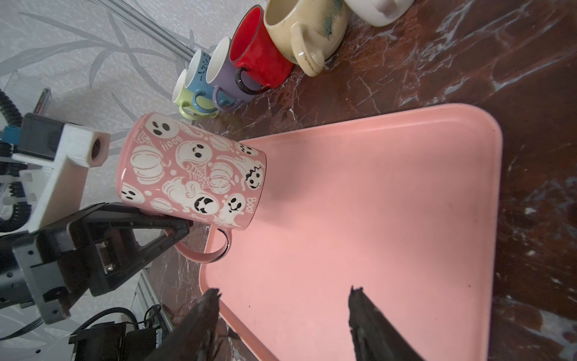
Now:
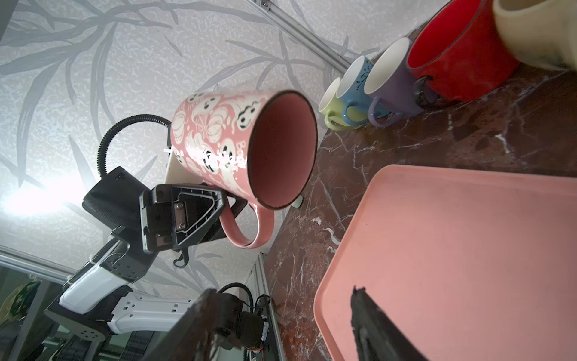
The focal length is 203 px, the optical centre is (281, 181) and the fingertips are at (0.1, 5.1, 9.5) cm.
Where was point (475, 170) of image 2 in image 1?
[280, 133]
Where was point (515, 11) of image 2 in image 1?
[271, 25]
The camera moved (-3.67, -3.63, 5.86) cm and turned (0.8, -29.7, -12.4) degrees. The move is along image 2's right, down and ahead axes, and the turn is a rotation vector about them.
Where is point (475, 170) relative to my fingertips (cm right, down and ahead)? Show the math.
Same point in image 1: (280, 133)
Lens distortion: small
Corrected for the turn = (280, 133) rotated by (-0.8, 29.7, 12.4) degrees = (407, 142)
Disparity in x = 407 - 475 = -68 px
Pixels from centre = 407 - 281 = 126 px
Depth = (focal length * move right - pixels from centre * move ahead) / disparity = (203 * (-3.67) - 126 * 5.86) / (-68) = (-745.01 - 738.36) / (-68) = -1483.37 / (-68) = 21.8 cm
Right of the camera = (x - centre x) * depth / focal length = (475 - 281) * 21.8 / 203 = 20.8 cm
Down from the camera = (y - centre y) * depth / focal length = (170 - 181) * 21.8 / 203 = -1.2 cm
From the fingertips = (right, down, depth) - fingertips = (20.8, -1.2, 21.8) - (0.1, 5.1, 9.5) = (20.7, -6.3, 12.3) cm
Between the fingers? no
